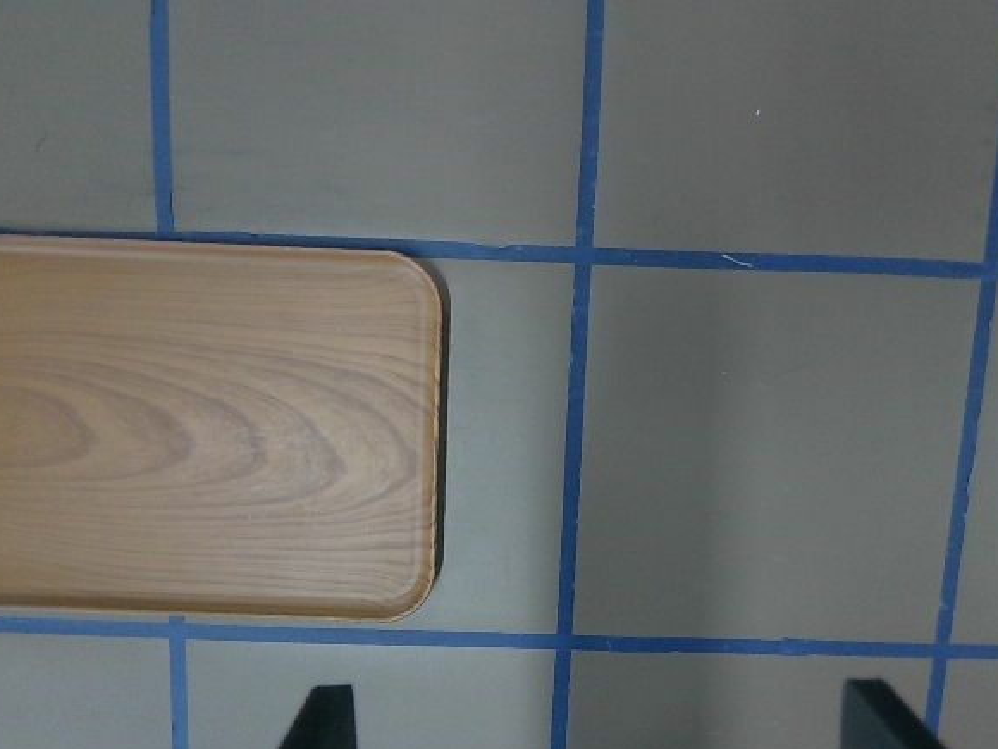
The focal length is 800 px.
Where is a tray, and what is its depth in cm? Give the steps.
Pixel: (183, 431)
Edges: (200, 612), (214, 247)
Size in the image = sqrt((214 - 200)^2 + (612 - 247)^2) = 365 px
Real size ≈ 22.3 cm
Distance = focal length * real size / size in the image = 800 * 22.3 / 365 = 48.9 cm
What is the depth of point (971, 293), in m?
0.475
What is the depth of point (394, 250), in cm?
46.6
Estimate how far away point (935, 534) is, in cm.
49.7
